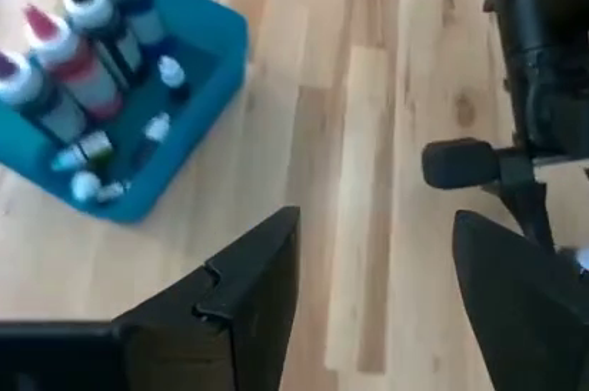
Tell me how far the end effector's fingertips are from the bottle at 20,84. 0.296 m, roughly.
